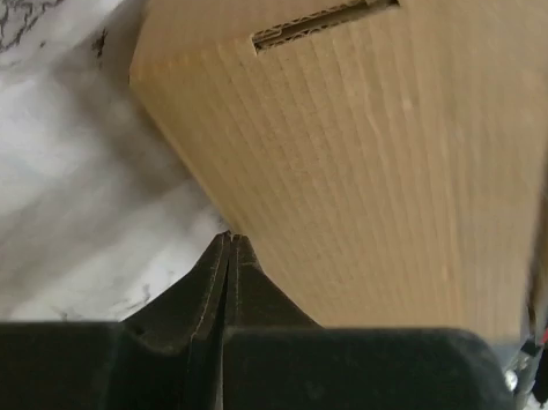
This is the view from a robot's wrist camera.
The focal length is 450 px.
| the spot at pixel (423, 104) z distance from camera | 4 in |
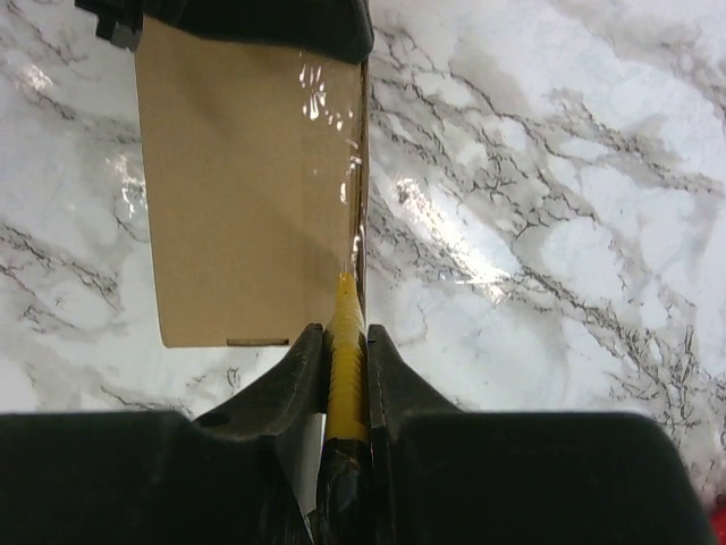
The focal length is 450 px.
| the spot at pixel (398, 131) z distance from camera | 10 in |
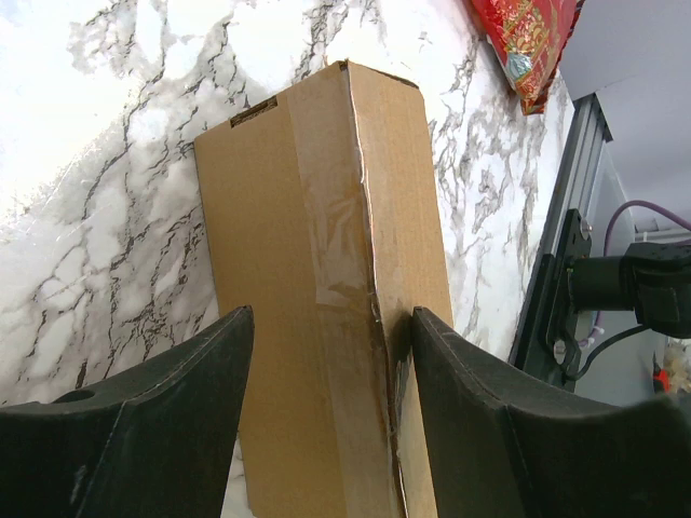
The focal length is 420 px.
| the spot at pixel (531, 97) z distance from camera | 16 in |
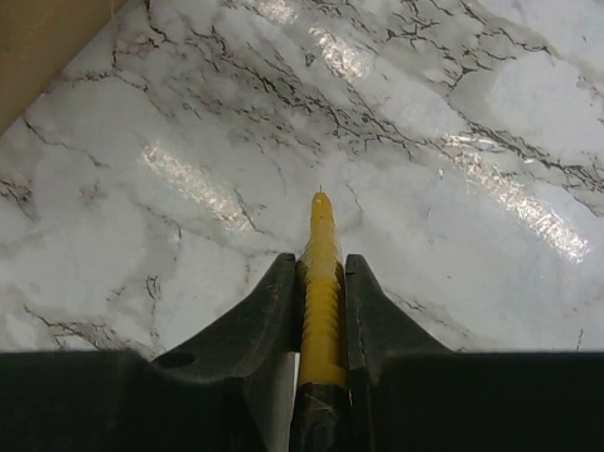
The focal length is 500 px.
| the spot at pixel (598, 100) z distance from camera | 9 in |
